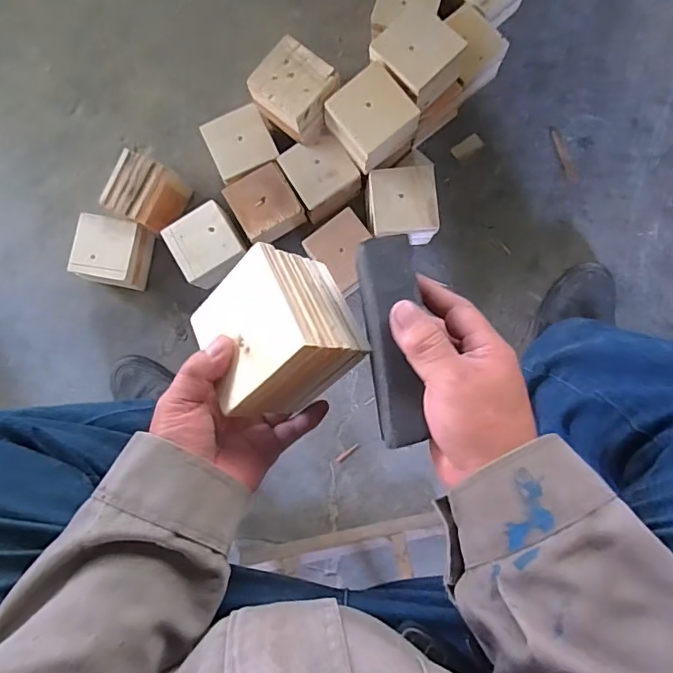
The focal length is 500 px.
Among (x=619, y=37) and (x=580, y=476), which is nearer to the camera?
(x=580, y=476)

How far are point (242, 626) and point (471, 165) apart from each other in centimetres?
72.0

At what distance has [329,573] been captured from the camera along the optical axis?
0.747 metres

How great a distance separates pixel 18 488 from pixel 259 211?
1.589 feet

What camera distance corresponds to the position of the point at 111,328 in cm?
81.6

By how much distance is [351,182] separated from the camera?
0.728m

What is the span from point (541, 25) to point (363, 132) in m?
0.387

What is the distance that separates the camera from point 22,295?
842 mm

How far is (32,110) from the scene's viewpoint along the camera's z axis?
854mm

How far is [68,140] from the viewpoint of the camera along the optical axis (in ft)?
2.781

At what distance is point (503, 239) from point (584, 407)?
0.324 meters

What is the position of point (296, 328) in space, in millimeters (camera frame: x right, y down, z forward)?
(-25, -5, 315)

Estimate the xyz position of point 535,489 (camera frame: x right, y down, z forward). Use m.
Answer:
(0.114, 0.088, 0.285)

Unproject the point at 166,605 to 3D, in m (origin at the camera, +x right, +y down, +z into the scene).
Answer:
(-0.109, 0.173, 0.318)

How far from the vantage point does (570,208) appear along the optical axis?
0.766 metres

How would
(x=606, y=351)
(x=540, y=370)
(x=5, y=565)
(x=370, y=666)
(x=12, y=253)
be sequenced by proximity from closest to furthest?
1. (x=370, y=666)
2. (x=5, y=565)
3. (x=606, y=351)
4. (x=540, y=370)
5. (x=12, y=253)

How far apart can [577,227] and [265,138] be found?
49.2 centimetres

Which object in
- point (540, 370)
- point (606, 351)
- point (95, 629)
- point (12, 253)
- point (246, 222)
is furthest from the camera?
point (12, 253)

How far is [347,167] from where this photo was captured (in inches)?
28.44

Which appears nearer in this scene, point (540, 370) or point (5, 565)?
point (5, 565)

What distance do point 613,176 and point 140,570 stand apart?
811mm

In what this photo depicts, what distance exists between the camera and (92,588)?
0.303 meters

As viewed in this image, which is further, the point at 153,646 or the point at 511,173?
the point at 511,173
